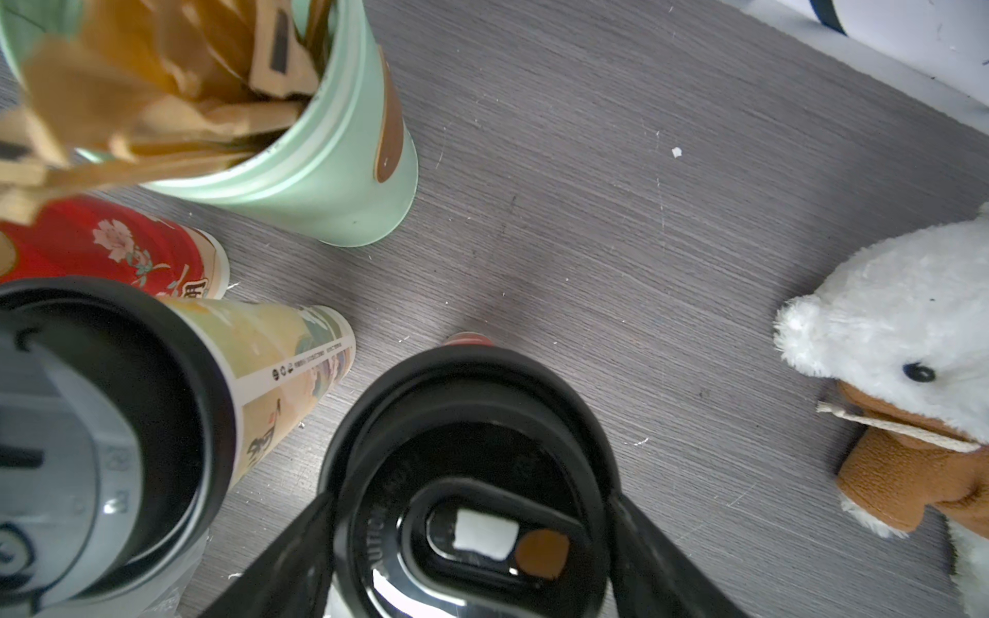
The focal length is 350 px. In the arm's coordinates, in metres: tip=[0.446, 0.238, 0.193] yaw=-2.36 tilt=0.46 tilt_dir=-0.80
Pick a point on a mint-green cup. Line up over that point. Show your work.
Mint-green cup: pixel (307, 185)
Spot straight below the gripper: (478, 509)
Error right in the image ≈ -0.066 m
Error up in the image ≈ 0.095 m
Image right, in the arm's axes = (cos(yaw), sin(yaw)) = (cos(-2.36), sin(-2.36)) = (-0.710, -0.704)
Image up, in the arm's axes = (-sin(yaw), cos(yaw)) = (0.704, -0.710)
Move = error right × image right + error up × image up = -0.066 × (-0.710, -0.704) + 0.095 × (0.704, -0.710) = (0.114, -0.021) m
Target = tip + move = (0.446, 0.238) + (0.114, -0.021) = (0.560, 0.217) m
Length of the move = √(0.114² + (-0.021)²) = 0.116 m
Already lined up (within 0.02 m)? 0.116 ≥ 0.02, so no
